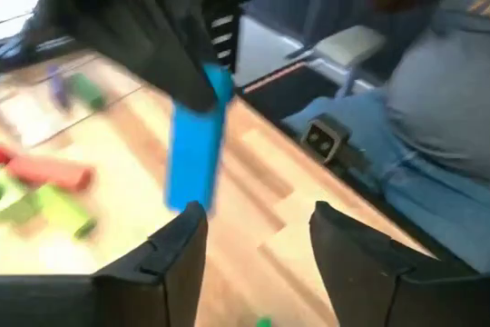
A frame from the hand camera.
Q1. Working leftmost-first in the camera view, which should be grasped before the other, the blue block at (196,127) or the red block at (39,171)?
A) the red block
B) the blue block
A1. A

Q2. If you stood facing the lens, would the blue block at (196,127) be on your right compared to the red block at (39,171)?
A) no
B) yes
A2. A

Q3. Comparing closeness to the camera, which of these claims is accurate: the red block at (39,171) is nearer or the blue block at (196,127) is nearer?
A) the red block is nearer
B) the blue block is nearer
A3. B

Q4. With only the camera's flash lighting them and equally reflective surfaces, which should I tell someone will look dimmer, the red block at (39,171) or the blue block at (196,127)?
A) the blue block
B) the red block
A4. B

